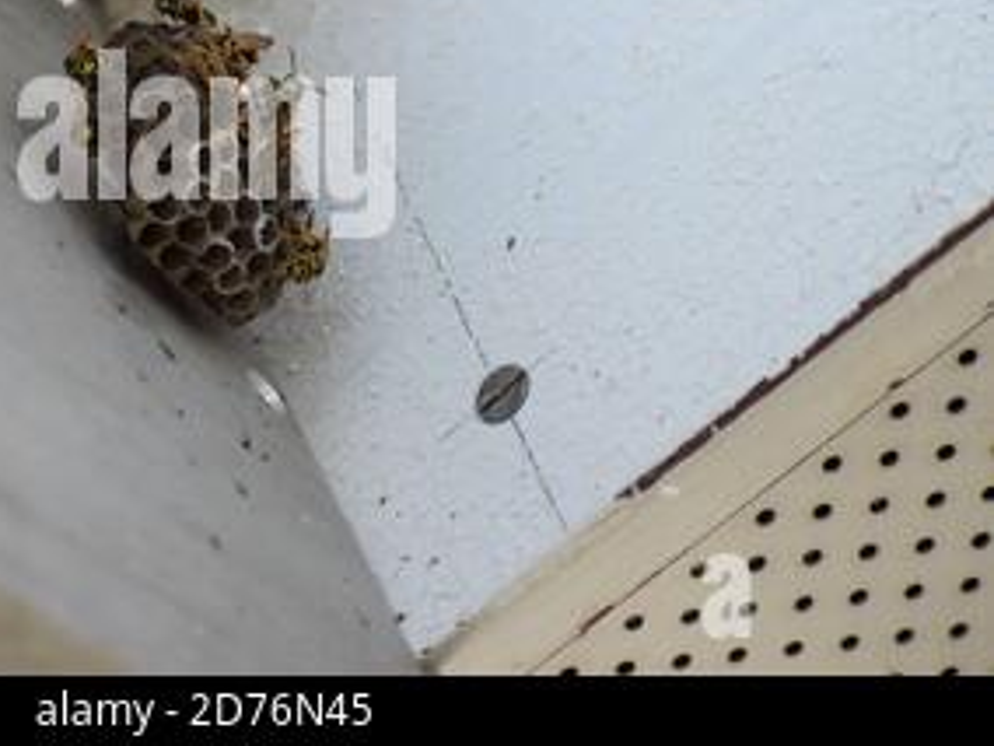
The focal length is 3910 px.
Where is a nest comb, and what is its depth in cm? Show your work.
Position in the image: (208, 225)
Edges: (155, 1), (260, 313)
Apparent size = √((260 - 155)² + (313 - 1)²) = 329 px
Physical size ≈ 5.6 cm
Distance = focal length · physical size / apparent size = 3910 · 5.6 / 329 = 66.6 cm
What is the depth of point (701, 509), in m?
0.64
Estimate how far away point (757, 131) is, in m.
0.65
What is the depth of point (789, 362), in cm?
63.1
